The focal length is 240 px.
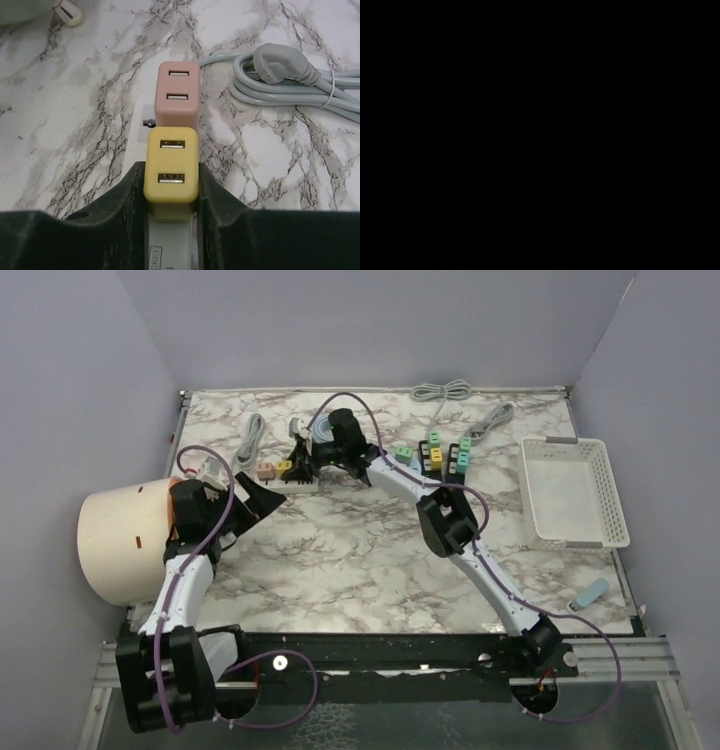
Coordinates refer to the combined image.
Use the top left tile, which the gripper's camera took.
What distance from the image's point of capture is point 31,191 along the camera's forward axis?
187mm

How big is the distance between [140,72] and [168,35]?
2.54 inches

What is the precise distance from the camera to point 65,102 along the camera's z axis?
22.9 cm

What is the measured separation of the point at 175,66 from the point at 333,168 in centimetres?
15.7

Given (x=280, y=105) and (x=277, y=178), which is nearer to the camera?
(x=277, y=178)

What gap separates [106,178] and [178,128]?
97mm

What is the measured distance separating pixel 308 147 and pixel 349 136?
0.042 m

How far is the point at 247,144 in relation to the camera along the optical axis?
0.688 ft

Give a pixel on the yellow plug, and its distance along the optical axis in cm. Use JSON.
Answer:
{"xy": [171, 169], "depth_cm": 11.5}

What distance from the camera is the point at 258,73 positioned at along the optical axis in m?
0.206

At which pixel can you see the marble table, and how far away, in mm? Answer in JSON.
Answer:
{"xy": [27, 112], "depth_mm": 223}

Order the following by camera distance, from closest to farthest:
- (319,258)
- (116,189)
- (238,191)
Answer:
(319,258) < (116,189) < (238,191)

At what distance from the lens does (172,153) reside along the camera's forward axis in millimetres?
119

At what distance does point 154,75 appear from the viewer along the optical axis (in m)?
0.247

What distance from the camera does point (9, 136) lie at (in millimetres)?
211

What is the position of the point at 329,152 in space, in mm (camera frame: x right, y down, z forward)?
(129, 15, 207)

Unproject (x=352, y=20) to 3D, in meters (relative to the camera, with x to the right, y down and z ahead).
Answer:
(0.214, -0.143, 0.299)

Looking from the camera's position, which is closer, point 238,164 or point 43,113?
point 238,164

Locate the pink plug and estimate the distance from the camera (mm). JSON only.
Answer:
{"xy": [178, 94], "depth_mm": 138}

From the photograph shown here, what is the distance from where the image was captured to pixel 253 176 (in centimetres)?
19.6

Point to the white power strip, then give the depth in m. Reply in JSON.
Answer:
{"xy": [140, 120], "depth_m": 0.220}
